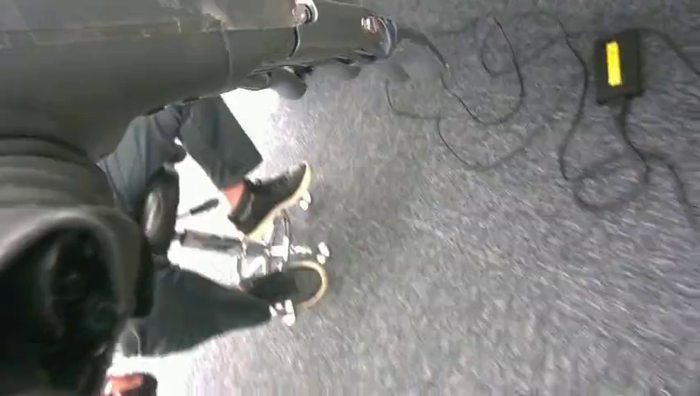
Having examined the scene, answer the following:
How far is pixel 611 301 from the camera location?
1.606ft

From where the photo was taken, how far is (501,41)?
74.5 centimetres

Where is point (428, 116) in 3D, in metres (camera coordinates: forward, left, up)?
(0.842, -0.172, 0.196)

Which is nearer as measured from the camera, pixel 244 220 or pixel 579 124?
pixel 579 124

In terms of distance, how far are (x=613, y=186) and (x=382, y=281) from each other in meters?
0.478

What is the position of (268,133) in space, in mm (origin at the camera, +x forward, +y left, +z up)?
(1480, 365, 275)

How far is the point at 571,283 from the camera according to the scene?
0.532 metres

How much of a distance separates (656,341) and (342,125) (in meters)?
0.868

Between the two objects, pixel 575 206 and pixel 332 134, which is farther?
pixel 332 134

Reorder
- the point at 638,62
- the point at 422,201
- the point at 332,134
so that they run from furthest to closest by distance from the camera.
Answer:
the point at 332,134 → the point at 422,201 → the point at 638,62

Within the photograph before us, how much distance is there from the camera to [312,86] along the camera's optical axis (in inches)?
51.01

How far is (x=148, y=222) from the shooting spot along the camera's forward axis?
734 mm

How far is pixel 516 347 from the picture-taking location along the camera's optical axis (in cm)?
56.3

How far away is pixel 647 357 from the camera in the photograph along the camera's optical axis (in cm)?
44.6

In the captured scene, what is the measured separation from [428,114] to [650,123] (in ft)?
1.408

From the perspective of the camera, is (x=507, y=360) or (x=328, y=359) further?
(x=328, y=359)

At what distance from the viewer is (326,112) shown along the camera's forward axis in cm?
117.5

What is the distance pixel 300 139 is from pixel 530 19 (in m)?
0.792

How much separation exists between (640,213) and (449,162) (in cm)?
34.9

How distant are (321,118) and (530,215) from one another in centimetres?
77.7

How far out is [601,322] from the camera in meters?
0.491

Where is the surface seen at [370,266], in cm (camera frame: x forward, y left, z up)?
(84.6, -3.4, -16.1)

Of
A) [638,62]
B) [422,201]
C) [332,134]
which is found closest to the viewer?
[638,62]
